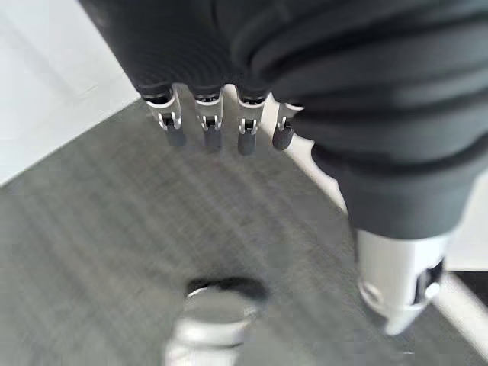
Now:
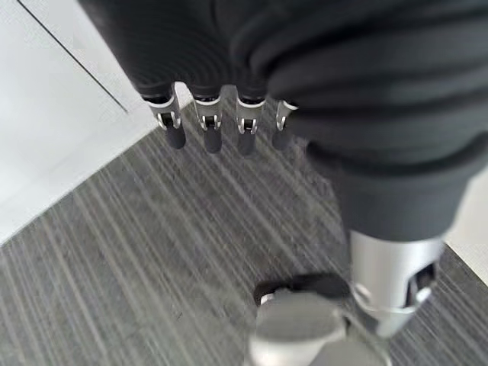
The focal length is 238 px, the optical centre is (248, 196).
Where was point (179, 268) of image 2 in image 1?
[134, 253]
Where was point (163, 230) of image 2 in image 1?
[115, 219]
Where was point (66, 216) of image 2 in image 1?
out of view
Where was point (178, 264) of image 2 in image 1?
[132, 250]
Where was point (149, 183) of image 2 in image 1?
[96, 174]
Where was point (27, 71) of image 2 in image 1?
out of view
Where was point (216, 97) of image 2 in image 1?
on the gripper
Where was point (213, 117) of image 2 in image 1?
on the gripper
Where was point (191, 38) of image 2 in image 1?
on the gripper
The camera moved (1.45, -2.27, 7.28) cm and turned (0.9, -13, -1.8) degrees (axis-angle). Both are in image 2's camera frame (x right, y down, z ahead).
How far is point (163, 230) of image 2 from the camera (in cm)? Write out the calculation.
In image 1: (115, 219)
Lens distortion: small
With the camera's turn undone = (115, 219) rotated by (-0.9, 13, 1.8) degrees = (178, 218)
Shift in x = 178 − 163 = 15 px
Pixels from centre = 178 − 248 = -70 px
Depth = (focal length × move right − pixels from centre × move ahead) / shift = (238 × 1.45 − (-70) × 7.28) / 15 = (345.1 − (-509.6)) / 15 = 854.7 / 15 = 57.0 cm
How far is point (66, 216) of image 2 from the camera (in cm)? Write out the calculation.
In image 1: out of view, so can't triangulate
Depth by eye ≈ 60.7 cm
